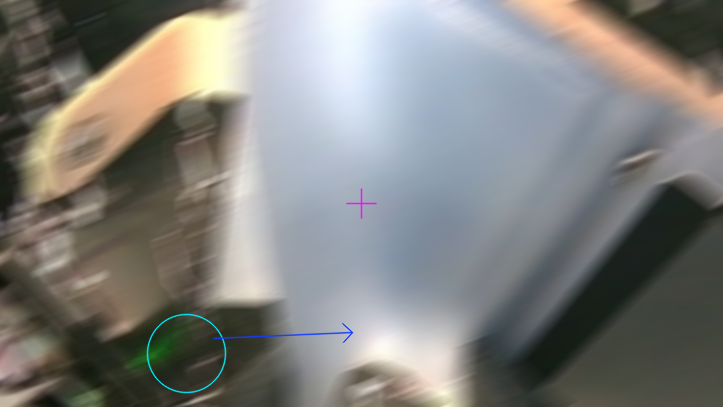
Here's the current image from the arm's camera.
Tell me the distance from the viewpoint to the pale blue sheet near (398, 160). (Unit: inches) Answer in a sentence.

The pale blue sheet near (398, 160) is at a depth of 4.8 inches.

